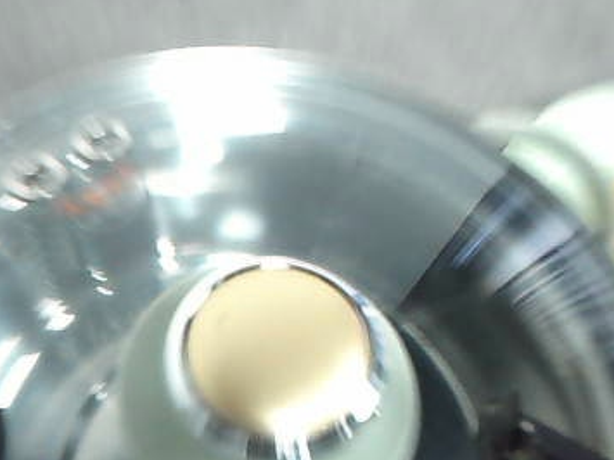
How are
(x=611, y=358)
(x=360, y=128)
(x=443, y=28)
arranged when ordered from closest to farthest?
(x=611, y=358)
(x=360, y=128)
(x=443, y=28)

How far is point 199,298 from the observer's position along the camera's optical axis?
6.61 inches

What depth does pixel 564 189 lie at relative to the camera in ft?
0.936

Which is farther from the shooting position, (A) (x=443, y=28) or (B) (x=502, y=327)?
(A) (x=443, y=28)

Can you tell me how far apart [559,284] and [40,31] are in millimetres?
322

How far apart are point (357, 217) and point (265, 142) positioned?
4.4cm

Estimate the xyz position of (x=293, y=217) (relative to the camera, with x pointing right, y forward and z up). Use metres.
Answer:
(-0.005, 0.292, 0.005)

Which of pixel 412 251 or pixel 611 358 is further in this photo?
pixel 412 251

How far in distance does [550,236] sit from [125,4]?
0.303 meters

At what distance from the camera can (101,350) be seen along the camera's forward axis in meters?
0.291

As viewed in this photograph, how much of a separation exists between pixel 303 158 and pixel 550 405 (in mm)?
118

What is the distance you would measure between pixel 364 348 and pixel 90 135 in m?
0.131

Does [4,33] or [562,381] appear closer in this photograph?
[562,381]

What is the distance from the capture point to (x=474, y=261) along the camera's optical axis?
0.913 feet

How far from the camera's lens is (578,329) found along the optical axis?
0.254 metres

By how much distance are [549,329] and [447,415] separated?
0.071 meters

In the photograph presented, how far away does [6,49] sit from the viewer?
433 mm

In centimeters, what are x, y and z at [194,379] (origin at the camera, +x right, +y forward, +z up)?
(-2.3, 15.8, -3.1)

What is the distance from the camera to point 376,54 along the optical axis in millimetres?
463

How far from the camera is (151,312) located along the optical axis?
199mm

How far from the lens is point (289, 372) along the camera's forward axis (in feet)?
0.526

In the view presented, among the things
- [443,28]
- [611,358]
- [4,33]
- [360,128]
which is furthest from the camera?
[443,28]

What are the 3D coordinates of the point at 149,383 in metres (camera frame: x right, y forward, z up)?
(-0.036, 0.177, -0.035)
